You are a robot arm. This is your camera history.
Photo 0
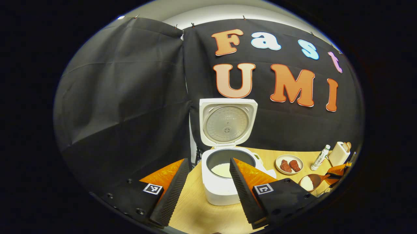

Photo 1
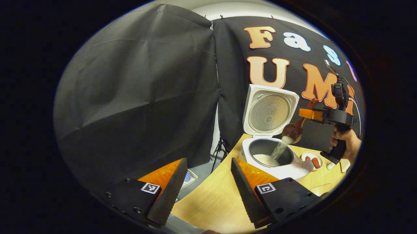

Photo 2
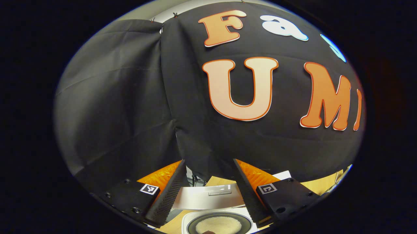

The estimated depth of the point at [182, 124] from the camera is 0.696 m.
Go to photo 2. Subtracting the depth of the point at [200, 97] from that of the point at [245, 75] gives -0.206 m.
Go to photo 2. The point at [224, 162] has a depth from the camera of 0.609 m.
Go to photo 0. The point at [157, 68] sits 0.593 m from the camera.
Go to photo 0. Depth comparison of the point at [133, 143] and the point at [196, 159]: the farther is the point at [196, 159].
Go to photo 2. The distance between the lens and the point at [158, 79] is 0.557 m.
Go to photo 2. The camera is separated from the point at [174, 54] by 0.513 m.
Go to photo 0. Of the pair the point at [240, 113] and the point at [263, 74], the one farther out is the point at [263, 74].
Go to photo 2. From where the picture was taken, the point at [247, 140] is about 0.467 m away.
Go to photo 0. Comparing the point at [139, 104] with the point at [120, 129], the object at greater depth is the point at [139, 104].
